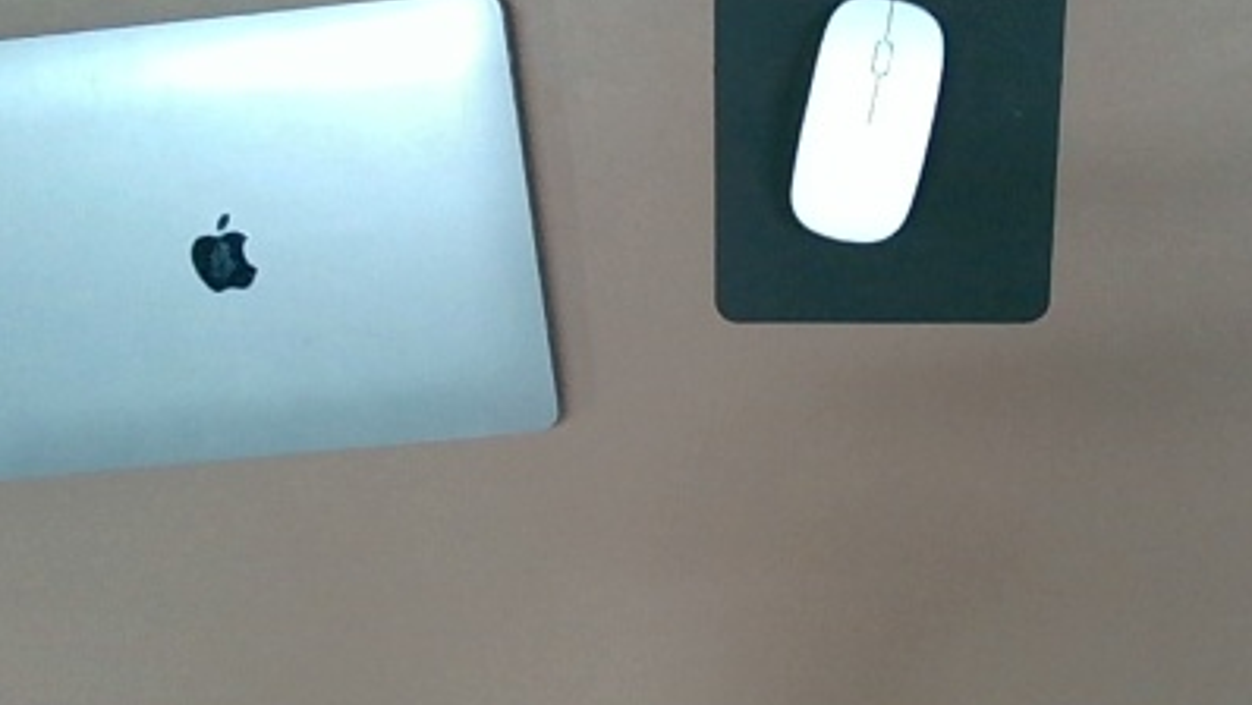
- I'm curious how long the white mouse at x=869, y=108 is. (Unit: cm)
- It measures roughly 11.2 cm.
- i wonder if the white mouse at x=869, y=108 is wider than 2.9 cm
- yes
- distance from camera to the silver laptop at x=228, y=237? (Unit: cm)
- About 58.3 cm from the camera.
